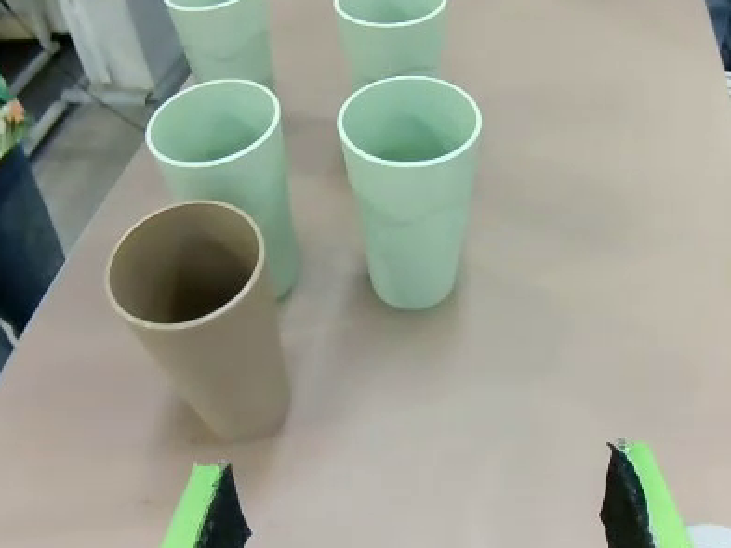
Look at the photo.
Input: From the viewpoint of this shot, is the spot at pixel (311, 227) under 93 cm away?
Output: Yes
Input: Who is nearer to the camera, the spot at pixel (90, 62) or the spot at pixel (60, 229)?
Output: The spot at pixel (60, 229)
Input: What distance separates the spot at pixel (134, 359) from the camera?
Output: 50.1 cm
Input: So how far away from us is the spot at pixel (601, 34) in this picture?
Output: 74.2 cm
Input: Let me know the depth of the spot at pixel (71, 450).
Output: 45.4 cm
Input: Guess how far the spot at pixel (127, 489) is from the lens.
Output: 43.3 cm
Input: How far would I have to move to get from the spot at pixel (601, 34) to the spot at pixel (71, 450) in a straight line?
Output: 71.3 cm
